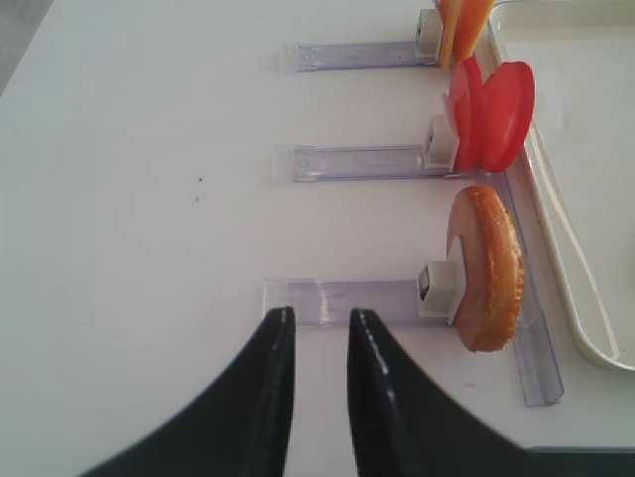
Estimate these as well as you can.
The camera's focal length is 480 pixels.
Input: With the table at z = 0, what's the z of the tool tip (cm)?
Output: Approximately 20.0 centimetres.
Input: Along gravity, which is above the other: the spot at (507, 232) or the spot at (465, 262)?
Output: The spot at (507, 232).
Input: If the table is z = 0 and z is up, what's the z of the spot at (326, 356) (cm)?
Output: Approximately 0.0 centimetres.
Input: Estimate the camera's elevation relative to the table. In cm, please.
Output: Approximately 31.7 centimetres.
